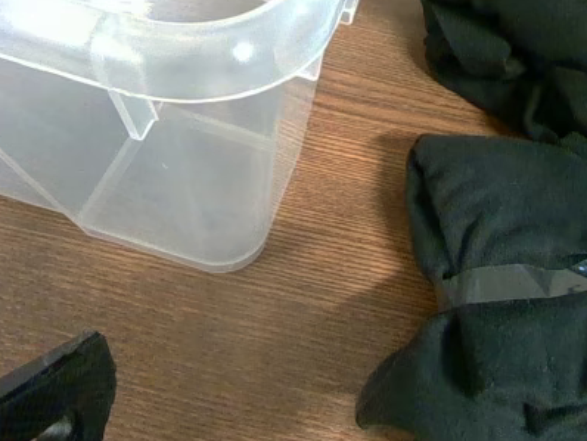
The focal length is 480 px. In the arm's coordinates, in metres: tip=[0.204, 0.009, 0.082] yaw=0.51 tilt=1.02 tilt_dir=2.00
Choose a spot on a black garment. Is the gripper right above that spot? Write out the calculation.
Black garment: pixel (536, 227)
Spot straight below the gripper: (304, 420)
Error right in the image ≈ 0.084 m
Error up in the image ≈ 0.065 m
Image right, in the arm's axes = (cos(yaw), sin(yaw)) = (cos(0.51), sin(0.51)) = (0.873, 0.488)
Image up, in the arm's axes = (-sin(yaw), cos(yaw)) = (-0.488, 0.873)
Move = error right × image right + error up × image up = 0.084 × (0.873, 0.488) + 0.065 × (-0.488, 0.873) = (0.042, 0.098) m
Target = tip + move = (0.204, 0.009) + (0.042, 0.098) = (0.246, 0.107) m
Distance to move = √(0.042² + 0.098²) = 0.107 m
Lined up (within 0.02 m)? 0.107 ≥ 0.02, so no
